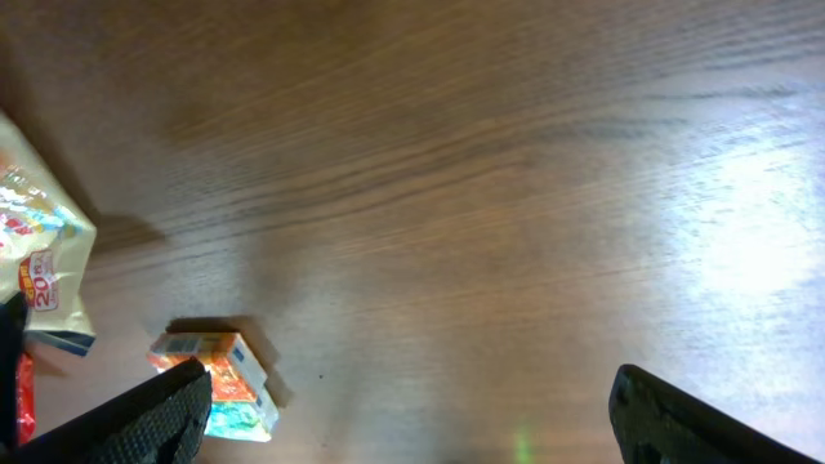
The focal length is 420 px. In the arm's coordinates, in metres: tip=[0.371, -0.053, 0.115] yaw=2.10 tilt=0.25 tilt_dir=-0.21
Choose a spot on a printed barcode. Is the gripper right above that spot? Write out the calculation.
Printed barcode: at (182, 346)
Going straight down, the gripper lands at: (455, 157)
Error right in the picture ≈ -0.189 m
Error up in the picture ≈ -0.161 m
Picture right, in the arm's axes = (cos(yaw), sin(yaw)) = (cos(2.10), sin(2.10)) = (-0.505, 0.863)
Picture up, in the arm's axes = (-sin(yaw), cos(yaw)) = (-0.863, -0.505)
Move = error right × picture right + error up × picture up = -0.189 × (-0.505, 0.863) + (-0.161) × (-0.863, -0.505) = (0.234, -0.082) m
Goal = tip + move = (0.371, -0.053) + (0.234, -0.082) = (0.605, -0.135) m
Length of the move = √(0.234² + (-0.082)²) = 0.248 m
Lined up (within 0.02 m)? 0.248 ≥ 0.02, so no
